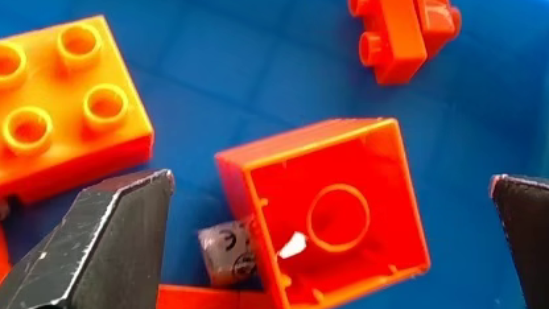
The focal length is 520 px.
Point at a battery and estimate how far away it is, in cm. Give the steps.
Location: (226, 252)
Opposite edges: (220, 223), (236, 284)
Span in the image = sqrt((236 - 220)**2 + (284 - 223)**2) = 63 px
Real span ~ 1.5 cm
Depth = focal length * real span / span in the image = 520 * 1.5 / 63 = 12.4 cm
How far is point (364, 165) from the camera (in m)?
0.11
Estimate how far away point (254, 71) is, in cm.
15.0
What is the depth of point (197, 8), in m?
0.15
